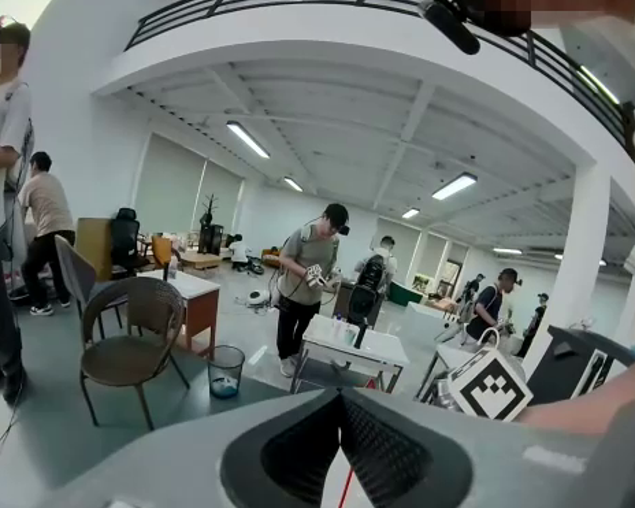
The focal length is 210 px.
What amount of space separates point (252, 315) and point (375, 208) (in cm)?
366.2

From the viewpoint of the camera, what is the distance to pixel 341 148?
3.302 m

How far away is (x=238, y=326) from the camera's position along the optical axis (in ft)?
8.536

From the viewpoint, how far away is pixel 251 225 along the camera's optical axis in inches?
218.96

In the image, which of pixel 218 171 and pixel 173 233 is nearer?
pixel 173 233

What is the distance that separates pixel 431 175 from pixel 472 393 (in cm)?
376.7

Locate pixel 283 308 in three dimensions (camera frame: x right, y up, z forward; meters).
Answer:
(-0.306, -0.483, 1.799)

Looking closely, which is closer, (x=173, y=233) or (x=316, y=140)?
(x=316, y=140)

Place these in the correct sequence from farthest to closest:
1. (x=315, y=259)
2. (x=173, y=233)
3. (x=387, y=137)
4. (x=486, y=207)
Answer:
(x=173, y=233)
(x=486, y=207)
(x=387, y=137)
(x=315, y=259)

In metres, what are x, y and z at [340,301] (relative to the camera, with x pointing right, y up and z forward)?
(0.371, -0.798, 3.360)

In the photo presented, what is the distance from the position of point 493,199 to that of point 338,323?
3561mm

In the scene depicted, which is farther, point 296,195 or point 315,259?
point 296,195

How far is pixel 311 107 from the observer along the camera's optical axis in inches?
93.60

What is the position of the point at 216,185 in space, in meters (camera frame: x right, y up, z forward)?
(-2.525, 1.756, 5.008)

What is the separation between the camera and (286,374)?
186.2 centimetres

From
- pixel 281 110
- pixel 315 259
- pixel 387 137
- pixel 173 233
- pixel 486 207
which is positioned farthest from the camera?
pixel 173 233

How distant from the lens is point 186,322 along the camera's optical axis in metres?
1.412

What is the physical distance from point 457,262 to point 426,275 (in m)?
0.871

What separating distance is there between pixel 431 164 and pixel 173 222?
4.997 meters

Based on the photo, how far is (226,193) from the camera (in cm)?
537.7

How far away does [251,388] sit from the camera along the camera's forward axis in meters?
1.249

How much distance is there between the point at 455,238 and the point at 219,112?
5.310 meters

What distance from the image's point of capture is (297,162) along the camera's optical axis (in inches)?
173.79
